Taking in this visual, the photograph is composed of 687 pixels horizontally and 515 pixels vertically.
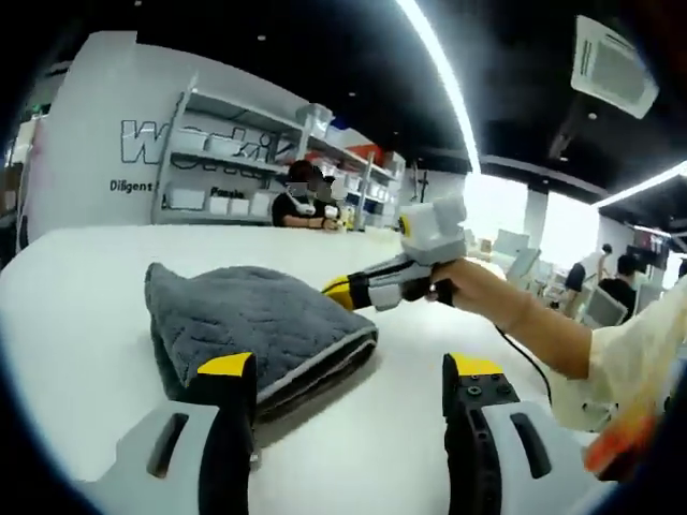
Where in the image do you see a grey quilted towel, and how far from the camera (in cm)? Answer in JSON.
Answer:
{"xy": [252, 313], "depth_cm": 16.1}

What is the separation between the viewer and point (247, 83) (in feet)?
6.784

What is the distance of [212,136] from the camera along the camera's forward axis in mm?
1799

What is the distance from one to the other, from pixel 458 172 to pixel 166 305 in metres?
6.302

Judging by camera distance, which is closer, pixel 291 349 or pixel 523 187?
pixel 291 349

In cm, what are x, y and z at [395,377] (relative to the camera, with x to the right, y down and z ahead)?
(4.8, 11.9, 20.3)

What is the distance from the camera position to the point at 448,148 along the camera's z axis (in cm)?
436.5

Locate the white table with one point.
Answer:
[97, 354]

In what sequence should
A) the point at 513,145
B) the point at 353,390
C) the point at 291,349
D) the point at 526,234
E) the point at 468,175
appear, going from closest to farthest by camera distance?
1. the point at 291,349
2. the point at 353,390
3. the point at 513,145
4. the point at 526,234
5. the point at 468,175

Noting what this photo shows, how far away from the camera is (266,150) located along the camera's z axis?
2.702m

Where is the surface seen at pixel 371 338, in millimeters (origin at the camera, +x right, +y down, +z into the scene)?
(23, 76, 205)

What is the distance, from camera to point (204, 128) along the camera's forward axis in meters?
1.896

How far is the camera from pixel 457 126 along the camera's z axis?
3.222m

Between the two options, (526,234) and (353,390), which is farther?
(526,234)

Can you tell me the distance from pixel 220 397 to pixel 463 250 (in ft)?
0.796

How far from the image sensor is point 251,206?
2.383 meters

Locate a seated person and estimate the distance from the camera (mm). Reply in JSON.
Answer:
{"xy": [298, 199], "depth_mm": 1682}

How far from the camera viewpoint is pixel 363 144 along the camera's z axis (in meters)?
4.434

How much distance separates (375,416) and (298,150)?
2.714 meters

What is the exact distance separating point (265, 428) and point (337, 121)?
4367mm
